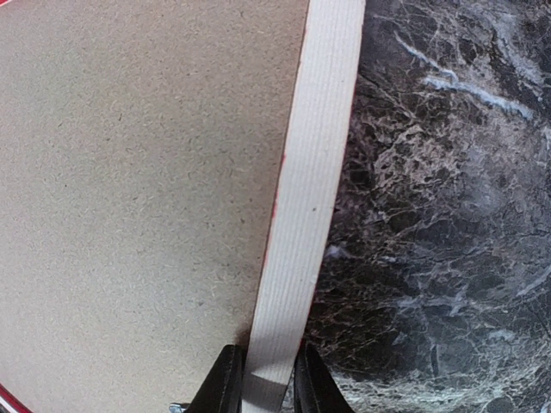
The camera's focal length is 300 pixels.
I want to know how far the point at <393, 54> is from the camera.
About 0.084 m from the camera.
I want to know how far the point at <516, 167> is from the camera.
About 0.080 m from the camera.
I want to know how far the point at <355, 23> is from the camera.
About 0.071 m from the camera.
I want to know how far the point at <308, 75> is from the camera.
About 0.075 m from the camera.
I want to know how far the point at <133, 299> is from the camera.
About 0.106 m from the camera.
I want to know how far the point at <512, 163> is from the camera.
About 0.080 m from the camera.
